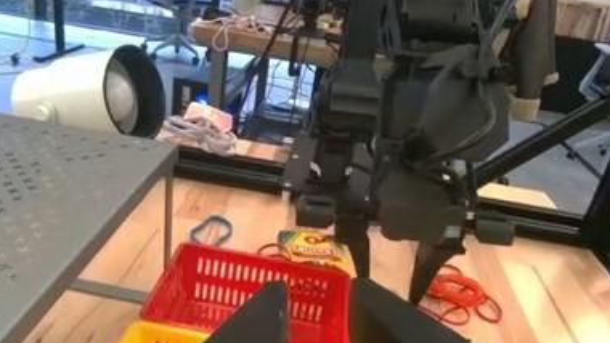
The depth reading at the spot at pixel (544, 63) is 256 cm.
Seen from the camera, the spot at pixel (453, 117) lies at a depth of 35 cm.
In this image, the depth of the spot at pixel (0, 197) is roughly 29 cm.
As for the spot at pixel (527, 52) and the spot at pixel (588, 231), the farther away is the spot at pixel (527, 52).
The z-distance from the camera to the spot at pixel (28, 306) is 21 cm.
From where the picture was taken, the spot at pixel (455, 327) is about 50 cm away.
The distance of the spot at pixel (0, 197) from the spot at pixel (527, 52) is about 262 cm.
